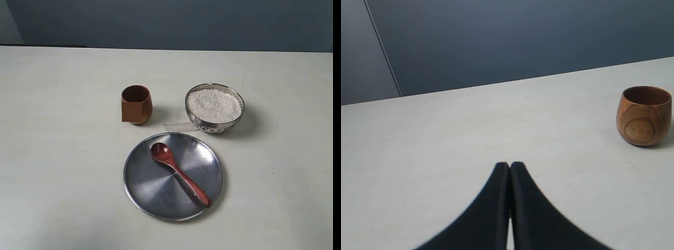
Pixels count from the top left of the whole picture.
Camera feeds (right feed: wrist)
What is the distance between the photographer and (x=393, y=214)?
13.48 inches

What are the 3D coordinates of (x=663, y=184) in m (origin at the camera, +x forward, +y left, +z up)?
(0.335, -0.204, -0.092)

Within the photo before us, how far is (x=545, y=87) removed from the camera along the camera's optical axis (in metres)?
0.626

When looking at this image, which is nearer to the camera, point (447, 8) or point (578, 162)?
point (578, 162)

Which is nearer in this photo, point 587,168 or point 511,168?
point 511,168

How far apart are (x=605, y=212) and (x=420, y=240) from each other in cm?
22.2

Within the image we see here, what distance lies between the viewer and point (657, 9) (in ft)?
2.733

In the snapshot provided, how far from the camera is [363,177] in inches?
16.41

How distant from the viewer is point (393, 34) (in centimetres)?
85.9

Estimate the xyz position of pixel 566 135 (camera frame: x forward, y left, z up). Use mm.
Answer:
(448, -104, -39)

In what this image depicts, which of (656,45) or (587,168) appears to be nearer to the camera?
(587,168)

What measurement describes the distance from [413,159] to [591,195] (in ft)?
0.962

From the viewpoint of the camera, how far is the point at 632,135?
38.8 centimetres

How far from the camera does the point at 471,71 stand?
3.024 ft

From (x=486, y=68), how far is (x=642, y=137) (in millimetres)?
632

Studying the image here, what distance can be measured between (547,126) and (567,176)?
131 mm

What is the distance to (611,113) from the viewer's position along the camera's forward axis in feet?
1.616

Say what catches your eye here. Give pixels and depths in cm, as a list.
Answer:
- cup (644, 115): 36.4 cm
